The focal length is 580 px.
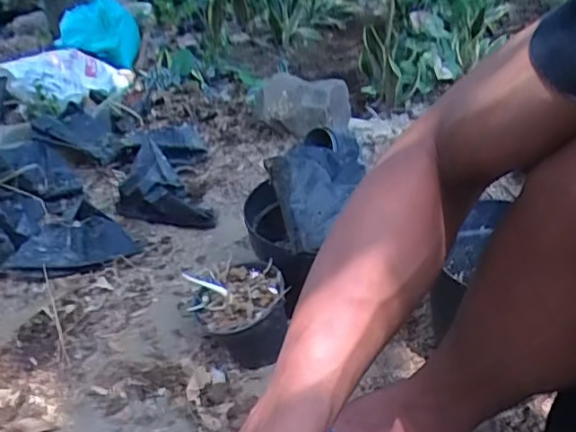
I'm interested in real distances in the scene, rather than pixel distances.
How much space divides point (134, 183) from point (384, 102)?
125.0cm

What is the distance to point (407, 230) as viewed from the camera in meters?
0.39

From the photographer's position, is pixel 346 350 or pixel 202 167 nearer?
pixel 346 350

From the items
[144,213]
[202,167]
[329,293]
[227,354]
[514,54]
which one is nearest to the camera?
[514,54]

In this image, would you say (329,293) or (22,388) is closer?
(329,293)

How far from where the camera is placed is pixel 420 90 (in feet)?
6.84

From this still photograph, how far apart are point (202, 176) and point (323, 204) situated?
0.62 meters

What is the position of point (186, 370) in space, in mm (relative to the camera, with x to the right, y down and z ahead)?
(-131, 199, 745)

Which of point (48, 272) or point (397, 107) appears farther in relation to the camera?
point (397, 107)

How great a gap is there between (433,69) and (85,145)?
1331 mm

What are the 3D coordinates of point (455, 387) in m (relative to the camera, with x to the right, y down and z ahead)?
(0.145, 0.149, 0.503)

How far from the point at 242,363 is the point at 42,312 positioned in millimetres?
325

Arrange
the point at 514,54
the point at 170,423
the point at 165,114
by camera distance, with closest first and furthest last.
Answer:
the point at 514,54
the point at 170,423
the point at 165,114

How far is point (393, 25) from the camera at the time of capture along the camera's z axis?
2.39 m

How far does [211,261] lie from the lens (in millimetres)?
947

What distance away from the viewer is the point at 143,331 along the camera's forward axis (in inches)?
31.58

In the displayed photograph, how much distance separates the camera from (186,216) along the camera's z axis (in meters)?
1.09

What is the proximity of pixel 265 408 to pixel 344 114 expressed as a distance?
1104 millimetres

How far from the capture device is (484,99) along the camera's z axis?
1.108 feet

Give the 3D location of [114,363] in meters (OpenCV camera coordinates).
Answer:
(-0.224, 0.190, 0.748)

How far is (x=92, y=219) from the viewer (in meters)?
1.01

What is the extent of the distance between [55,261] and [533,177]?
0.81 m

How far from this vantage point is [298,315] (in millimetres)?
382
